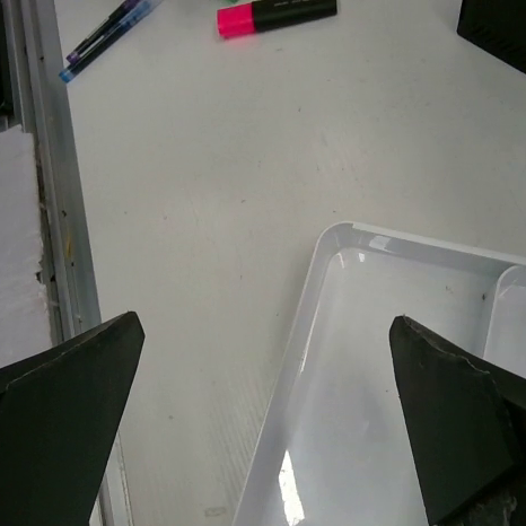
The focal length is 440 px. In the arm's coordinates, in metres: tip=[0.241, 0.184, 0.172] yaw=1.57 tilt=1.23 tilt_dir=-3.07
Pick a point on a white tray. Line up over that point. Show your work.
White tray: pixel (332, 476)
Spot straight below the gripper: (318, 378)
Error right in the image ≈ 0.007 m
Error up in the image ≈ -0.060 m
Image right, in the arm's axes = (cos(yaw), sin(yaw)) = (cos(1.57), sin(1.57)) = (0.001, 1.000)
Image up, in the arm's axes = (-sin(yaw), cos(yaw)) = (-1.000, 0.001)
Move = error right × image right + error up × image up = 0.007 × (0.001, 1.000) + (-0.060) × (-1.000, 0.001) = (0.060, 0.007) m
Goal = tip + move = (0.241, 0.184) + (0.060, 0.007) = (0.301, 0.191) m
Distance to move = √(0.060² + 0.007²) = 0.060 m
Already lined up (within 0.02 m)? 0.060 ≥ 0.02, so no
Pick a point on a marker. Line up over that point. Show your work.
Marker: pixel (246, 19)
Spot straight below the gripper: (318, 378)
Error right in the image ≈ -0.055 m
Error up in the image ≈ 0.302 m
Image right, in the arm's axes = (cos(yaw), sin(yaw)) = (cos(1.57), sin(1.57)) = (0.001, 1.000)
Image up, in the arm's axes = (-sin(yaw), cos(yaw)) = (-1.000, 0.001)
Move = error right × image right + error up × image up = -0.055 × (0.001, 1.000) + 0.302 × (-1.000, 0.001) = (-0.302, -0.055) m
Goal = tip + move = (0.241, 0.184) + (-0.302, -0.055) = (-0.061, 0.129) m
Distance to move = √((-0.302)² + (-0.055)²) = 0.307 m
Already lined up (within 0.02 m)? 0.307 ≥ 0.02, so no
